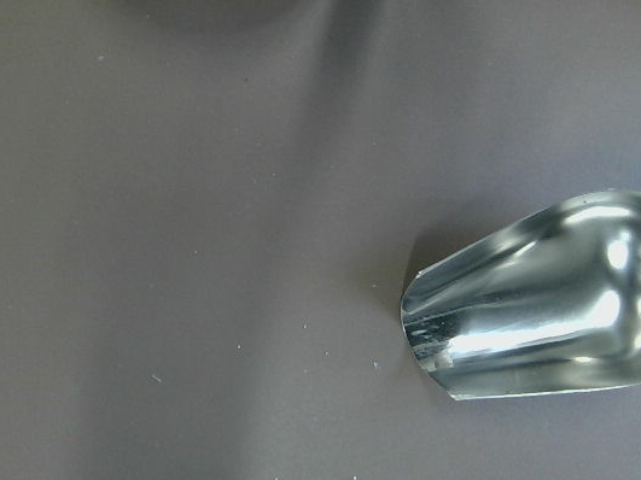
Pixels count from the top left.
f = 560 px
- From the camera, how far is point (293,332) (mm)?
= 305
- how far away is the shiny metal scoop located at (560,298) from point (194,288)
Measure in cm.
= 19.1
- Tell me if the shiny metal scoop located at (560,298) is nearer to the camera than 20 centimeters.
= No
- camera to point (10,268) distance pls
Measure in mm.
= 301
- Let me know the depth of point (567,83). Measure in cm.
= 30.4
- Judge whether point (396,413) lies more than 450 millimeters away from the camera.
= No
